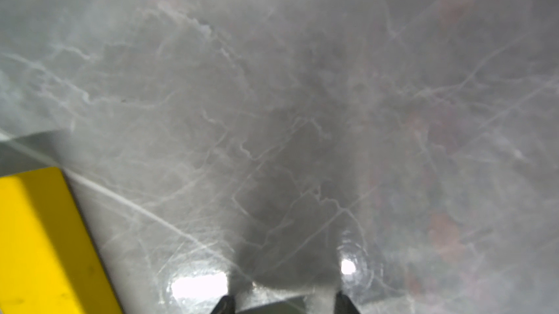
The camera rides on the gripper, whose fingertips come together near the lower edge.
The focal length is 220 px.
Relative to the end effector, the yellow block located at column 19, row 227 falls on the left.
